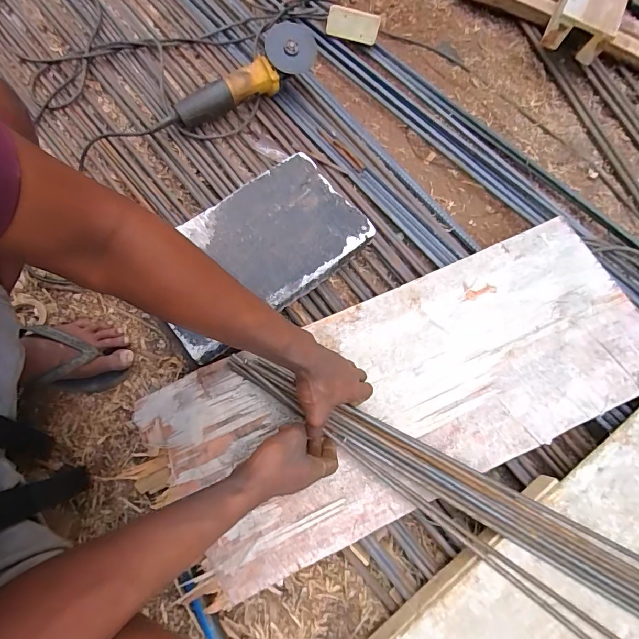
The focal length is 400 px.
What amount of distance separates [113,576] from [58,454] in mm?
370

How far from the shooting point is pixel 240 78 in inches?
29.05

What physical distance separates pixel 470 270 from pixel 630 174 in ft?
1.661

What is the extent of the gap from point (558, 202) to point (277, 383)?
2.209 ft

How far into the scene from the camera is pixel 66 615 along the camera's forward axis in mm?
272

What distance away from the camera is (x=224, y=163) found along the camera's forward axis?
0.756m

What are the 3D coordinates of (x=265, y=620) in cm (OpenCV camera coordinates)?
(-7.9, 41.8, 57.5)

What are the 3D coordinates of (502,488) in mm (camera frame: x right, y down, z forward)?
(247, 230, 587)

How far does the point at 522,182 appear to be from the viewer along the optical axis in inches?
33.36

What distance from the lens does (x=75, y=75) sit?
76.8cm

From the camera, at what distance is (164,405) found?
0.596m

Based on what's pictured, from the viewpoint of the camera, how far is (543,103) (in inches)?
37.00

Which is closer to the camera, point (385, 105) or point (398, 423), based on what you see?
point (398, 423)

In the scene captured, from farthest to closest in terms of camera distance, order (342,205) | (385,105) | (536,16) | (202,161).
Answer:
(536,16)
(385,105)
(202,161)
(342,205)

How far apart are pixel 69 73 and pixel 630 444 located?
1176 millimetres

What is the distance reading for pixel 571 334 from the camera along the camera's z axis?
0.678 m

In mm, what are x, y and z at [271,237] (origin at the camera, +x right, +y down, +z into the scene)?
(-80, -132, 634)

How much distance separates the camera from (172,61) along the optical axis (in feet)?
2.640

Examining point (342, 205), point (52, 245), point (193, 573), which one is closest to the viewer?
point (52, 245)

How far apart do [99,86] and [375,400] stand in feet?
2.679

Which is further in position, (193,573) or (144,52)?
(144,52)

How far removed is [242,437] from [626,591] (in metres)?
0.536

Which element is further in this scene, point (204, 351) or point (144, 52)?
point (144, 52)
